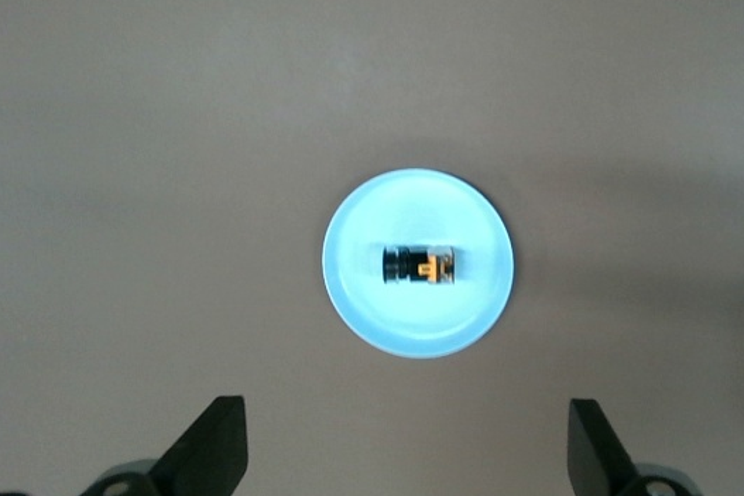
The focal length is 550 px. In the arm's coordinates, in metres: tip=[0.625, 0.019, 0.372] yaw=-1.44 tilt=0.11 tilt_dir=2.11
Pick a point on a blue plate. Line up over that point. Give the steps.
Blue plate: at (404, 208)
Going straight down, the gripper lands at: (469, 236)
Gap right in the image ≈ -0.063 m
Gap up in the image ≈ 0.027 m
Image right, in the arm's axes = (cos(yaw), sin(yaw)) = (cos(-1.44), sin(-1.44)) = (0.130, -0.991)
Image up, in the arm's axes = (-sin(yaw), cos(yaw)) = (0.991, 0.130)
Move = gap right × image right + gap up × image up = -0.063 × (0.130, -0.991) + 0.027 × (0.991, 0.130) = (0.019, 0.066) m
Target = tip + move = (0.625, 0.019) + (0.019, 0.066) = (0.644, 0.085) m
Distance to move = √(0.019² + 0.066²) = 0.069 m
Already lined up (within 0.02 m)? 0.069 ≥ 0.02, so no
